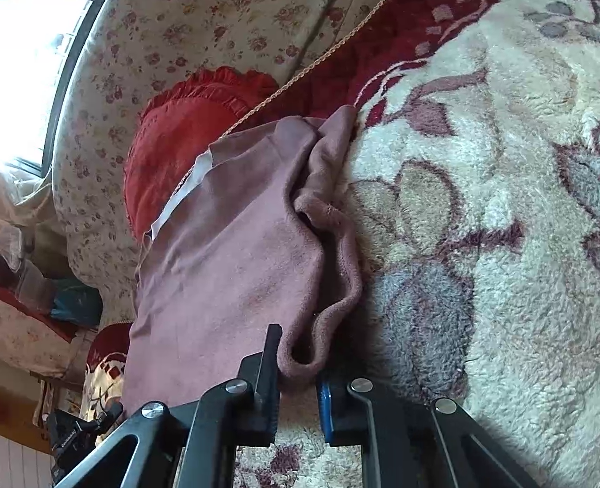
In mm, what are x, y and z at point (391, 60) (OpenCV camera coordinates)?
(84, -169, 200)

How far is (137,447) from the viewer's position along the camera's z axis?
1.82 inches

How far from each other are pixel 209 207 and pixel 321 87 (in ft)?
0.571

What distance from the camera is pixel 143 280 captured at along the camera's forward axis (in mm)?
370

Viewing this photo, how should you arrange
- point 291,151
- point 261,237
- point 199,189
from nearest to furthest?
point 261,237 → point 291,151 → point 199,189

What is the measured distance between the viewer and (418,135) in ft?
0.431

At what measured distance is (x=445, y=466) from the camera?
0.043 metres

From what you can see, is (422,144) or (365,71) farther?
(365,71)

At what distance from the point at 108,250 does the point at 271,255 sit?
0.738 metres

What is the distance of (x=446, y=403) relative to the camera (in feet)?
0.211

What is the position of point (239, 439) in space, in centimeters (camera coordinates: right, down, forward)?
(-1.7, 5.7, 6.3)

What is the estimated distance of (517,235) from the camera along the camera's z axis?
7.3cm

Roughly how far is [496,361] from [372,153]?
133 millimetres

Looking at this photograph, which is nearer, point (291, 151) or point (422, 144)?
point (422, 144)

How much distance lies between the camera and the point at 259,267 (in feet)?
0.574

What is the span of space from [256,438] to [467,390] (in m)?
0.069

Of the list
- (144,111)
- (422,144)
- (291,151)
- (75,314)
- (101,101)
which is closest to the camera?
(422,144)

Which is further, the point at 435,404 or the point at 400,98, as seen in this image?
the point at 400,98

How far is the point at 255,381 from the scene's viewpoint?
3.28 inches

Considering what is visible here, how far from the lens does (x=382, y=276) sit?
116 mm

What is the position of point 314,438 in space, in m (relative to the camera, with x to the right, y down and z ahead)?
(0.008, 0.091, 0.105)

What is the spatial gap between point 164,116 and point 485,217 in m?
0.412
